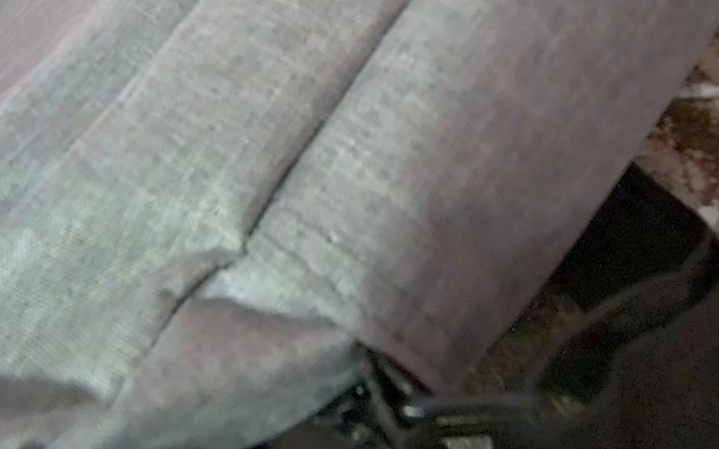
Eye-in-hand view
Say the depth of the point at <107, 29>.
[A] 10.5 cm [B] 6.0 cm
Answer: A
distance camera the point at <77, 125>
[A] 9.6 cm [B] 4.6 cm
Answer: A
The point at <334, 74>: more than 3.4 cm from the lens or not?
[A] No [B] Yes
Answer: B
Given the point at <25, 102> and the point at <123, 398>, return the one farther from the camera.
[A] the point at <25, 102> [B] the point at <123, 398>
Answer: A
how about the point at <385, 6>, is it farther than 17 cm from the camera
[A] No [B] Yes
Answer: A
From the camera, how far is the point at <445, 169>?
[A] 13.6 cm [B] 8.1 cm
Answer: B
